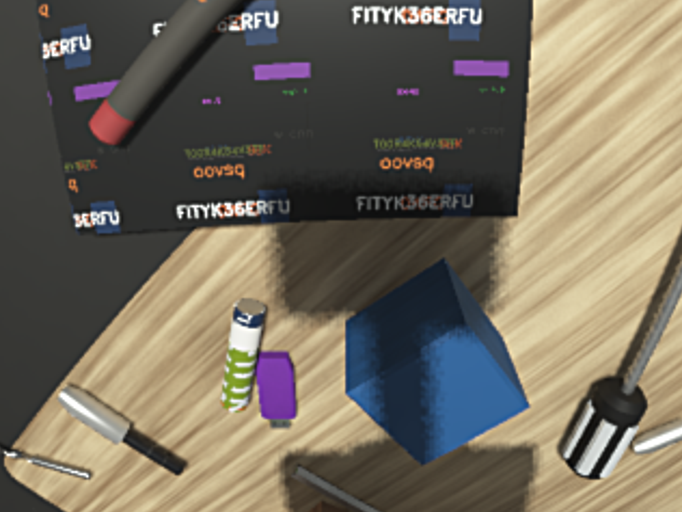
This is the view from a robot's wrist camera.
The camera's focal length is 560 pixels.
Input: Now find how far the pen at 212,5 is from the plug at 277,389.
a: 13cm
b: 89cm
c: 25cm
d: 47cm
Output: a
Input: How far does the block at 430,366 lie from the point of view of this shot?
a: 15cm
b: 9cm
Output: a
Input: Compared with the pen at 212,5, is the battery at 242,353 closer to the camera?
a: No
b: Yes
Output: a
Input: Tell me the distance from the camera to pixel 260,74.
a: 30cm
b: 14cm
Output: b
Input: Please tell me the depth of pixel 618,411 as seen from the camera.
a: 10cm
b: 3cm
c: 5cm
d: 19cm
Output: d
Input: Report the depth value at the plug at 277,389.
a: 82cm
b: 20cm
c: 40cm
Output: b
